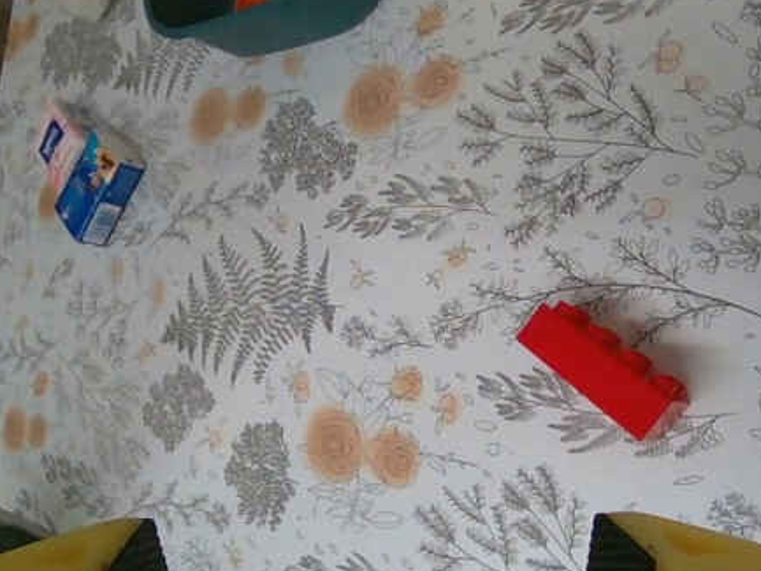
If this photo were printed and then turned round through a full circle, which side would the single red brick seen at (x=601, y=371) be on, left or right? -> Right
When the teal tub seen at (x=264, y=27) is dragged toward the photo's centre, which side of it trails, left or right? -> Left
